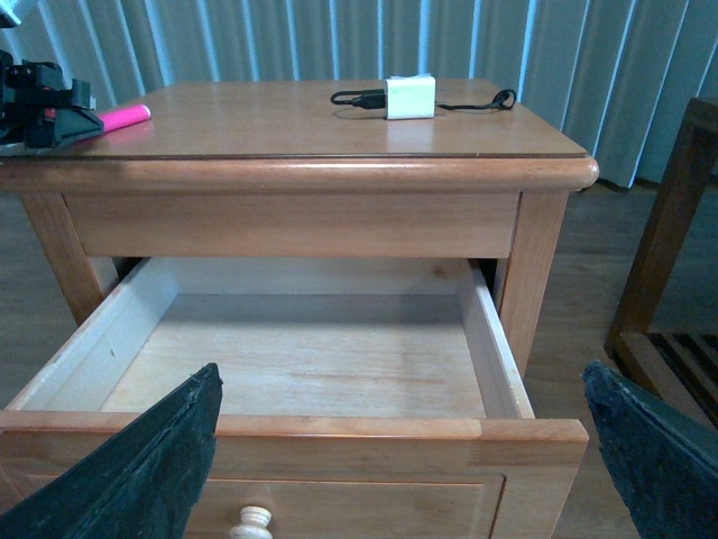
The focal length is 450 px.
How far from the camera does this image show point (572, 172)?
32.8 cm

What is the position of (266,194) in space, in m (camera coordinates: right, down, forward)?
(-0.075, -0.064, 0.356)

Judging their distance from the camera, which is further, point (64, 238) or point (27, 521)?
point (64, 238)

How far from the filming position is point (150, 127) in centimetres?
43.9

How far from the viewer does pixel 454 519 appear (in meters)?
0.264

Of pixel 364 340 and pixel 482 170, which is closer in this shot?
pixel 482 170

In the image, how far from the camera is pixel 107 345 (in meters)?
0.397

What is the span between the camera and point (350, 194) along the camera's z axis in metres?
0.353

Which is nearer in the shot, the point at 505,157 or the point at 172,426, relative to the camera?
the point at 172,426

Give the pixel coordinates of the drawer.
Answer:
(279, 427)

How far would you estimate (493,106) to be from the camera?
478mm

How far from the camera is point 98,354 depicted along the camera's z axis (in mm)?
381

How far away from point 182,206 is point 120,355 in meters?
0.164

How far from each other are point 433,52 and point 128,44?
948 mm

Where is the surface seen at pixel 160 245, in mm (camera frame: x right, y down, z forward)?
(-175, -26, 391)

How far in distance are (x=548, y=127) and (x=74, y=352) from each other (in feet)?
1.461

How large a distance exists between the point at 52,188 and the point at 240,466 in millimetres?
273

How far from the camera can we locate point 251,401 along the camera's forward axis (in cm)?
39.6
